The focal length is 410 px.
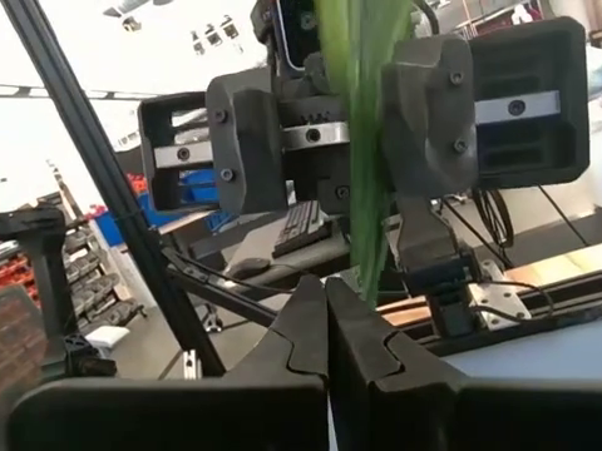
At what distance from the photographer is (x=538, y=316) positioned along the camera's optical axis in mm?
498

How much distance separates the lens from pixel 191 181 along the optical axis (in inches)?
8.13

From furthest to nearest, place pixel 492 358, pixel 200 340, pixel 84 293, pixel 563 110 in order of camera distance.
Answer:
pixel 84 293
pixel 200 340
pixel 492 358
pixel 563 110

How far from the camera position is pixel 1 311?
1769mm

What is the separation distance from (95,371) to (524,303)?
0.663 m

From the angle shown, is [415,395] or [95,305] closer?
[415,395]

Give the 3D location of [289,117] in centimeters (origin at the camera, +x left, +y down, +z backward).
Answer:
(0.6, -4.9, -18.4)

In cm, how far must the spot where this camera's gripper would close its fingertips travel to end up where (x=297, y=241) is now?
89.7

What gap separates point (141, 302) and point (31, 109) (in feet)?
6.941

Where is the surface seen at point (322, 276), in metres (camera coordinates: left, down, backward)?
(-0.049, 0.115, -0.925)

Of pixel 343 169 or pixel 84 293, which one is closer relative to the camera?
pixel 343 169

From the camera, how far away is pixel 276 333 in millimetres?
71

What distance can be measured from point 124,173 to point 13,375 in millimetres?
1675

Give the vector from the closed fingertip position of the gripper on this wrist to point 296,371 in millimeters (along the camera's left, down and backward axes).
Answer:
(7, 2, 50)

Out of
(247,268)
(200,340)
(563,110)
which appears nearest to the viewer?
(563,110)

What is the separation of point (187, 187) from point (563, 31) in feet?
0.578

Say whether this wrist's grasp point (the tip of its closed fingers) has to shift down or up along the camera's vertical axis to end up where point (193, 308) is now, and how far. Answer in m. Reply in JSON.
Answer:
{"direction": "down", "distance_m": 0.102}

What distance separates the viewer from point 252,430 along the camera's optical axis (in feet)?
0.113

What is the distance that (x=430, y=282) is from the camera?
50.2 centimetres

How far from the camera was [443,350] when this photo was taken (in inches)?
20.46

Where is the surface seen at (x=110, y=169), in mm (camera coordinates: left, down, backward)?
(257, -76, -536)

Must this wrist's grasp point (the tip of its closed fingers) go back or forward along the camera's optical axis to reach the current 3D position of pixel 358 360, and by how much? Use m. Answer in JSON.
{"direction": "back", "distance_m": 0.042}

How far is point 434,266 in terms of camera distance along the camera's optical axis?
49.1 centimetres

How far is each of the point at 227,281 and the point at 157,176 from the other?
42.6 centimetres

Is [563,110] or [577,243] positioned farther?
[577,243]

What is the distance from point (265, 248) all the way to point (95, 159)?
0.629m

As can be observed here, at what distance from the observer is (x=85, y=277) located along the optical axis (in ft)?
11.852
